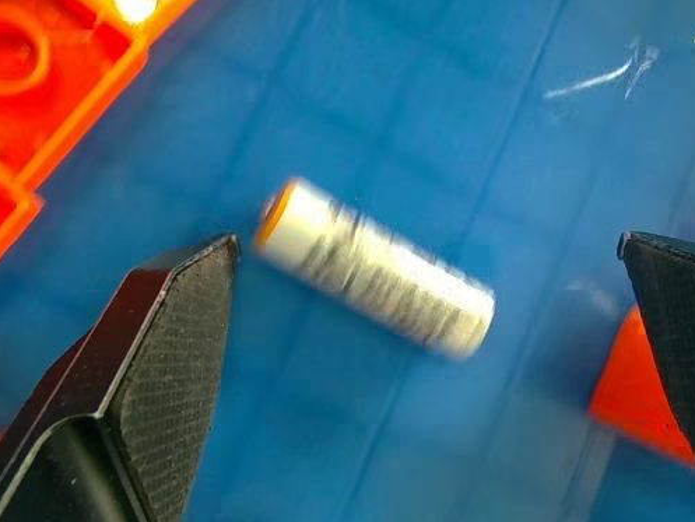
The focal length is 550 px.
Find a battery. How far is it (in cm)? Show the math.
Position in the image: (378, 267)
Edges: (264, 208), (484, 337)
Apparent span = sqrt((484 - 264)**2 + (337 - 208)**2) = 255 px
True span ~ 5.2 cm
Distance = focal length * true span / apparent span = 550 * 5.2 / 255 = 11.2 cm
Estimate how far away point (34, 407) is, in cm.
5.8
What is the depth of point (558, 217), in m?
0.13
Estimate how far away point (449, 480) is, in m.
0.12
